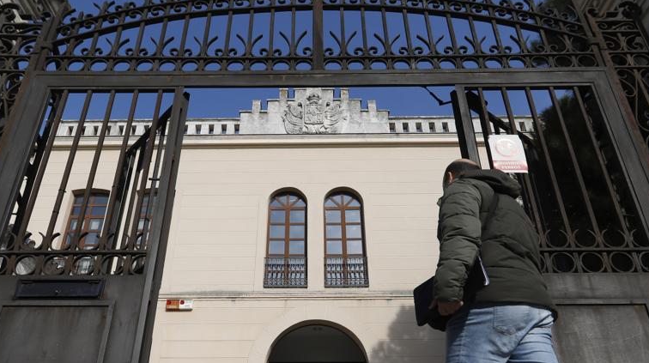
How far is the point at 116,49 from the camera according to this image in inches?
171

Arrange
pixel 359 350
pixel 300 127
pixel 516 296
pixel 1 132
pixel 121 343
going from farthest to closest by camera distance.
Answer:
pixel 300 127
pixel 359 350
pixel 1 132
pixel 121 343
pixel 516 296

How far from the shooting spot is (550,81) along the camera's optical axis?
4.23 metres

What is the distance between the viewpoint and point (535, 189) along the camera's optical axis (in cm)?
426

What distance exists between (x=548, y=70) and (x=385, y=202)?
8136mm

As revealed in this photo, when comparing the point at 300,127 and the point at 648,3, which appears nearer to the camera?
the point at 648,3

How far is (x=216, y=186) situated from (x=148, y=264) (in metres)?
9.15

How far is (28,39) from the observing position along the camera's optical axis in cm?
435

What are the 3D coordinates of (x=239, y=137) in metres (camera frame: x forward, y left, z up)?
(12.91, 1.99, 1.03)

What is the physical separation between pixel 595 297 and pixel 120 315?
277 cm

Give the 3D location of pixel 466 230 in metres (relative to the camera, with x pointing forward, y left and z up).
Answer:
(2.53, -0.64, -0.22)

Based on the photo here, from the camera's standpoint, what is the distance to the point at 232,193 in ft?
40.3

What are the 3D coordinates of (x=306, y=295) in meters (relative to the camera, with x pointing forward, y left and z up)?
(11.11, 0.38, -2.31)

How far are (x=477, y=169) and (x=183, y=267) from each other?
30.4 ft

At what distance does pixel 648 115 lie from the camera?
13.6 feet

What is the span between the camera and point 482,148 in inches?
470

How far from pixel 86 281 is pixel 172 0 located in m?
2.53

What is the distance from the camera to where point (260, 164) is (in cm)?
1275

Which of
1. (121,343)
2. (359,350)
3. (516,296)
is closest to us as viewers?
(516,296)

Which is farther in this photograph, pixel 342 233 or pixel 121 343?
pixel 342 233

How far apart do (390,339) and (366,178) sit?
12.0 ft

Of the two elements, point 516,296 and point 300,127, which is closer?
point 516,296

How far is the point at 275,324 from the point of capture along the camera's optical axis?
1078 cm
